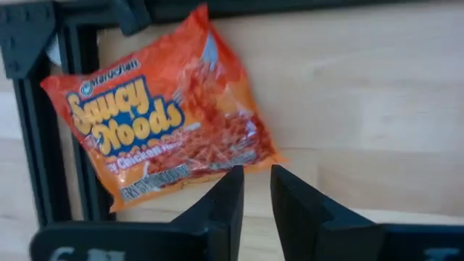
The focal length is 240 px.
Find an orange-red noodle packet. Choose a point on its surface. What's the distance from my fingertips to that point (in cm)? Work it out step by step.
Where the fingertips would meet: pixel (255, 174), depth ≈ 11.0 cm
Orange-red noodle packet: pixel (158, 112), depth ≈ 15.8 cm
Ahead = object depth - fingertip depth = 15.8 - 11.0 = 4.8 cm
Right of the fingertips ≈ -6.1 cm
Down from the fingertips ≈ -3.3 cm
Straight-line distance = sqrt(ahead^2 + right^2 + down^2) = sqrt(4.8^2 + (-6.1)^2 + (-3.3)^2) = 8.4 cm
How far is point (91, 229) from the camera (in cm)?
3.5
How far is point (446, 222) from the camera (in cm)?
17.1
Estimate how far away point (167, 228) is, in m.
0.035
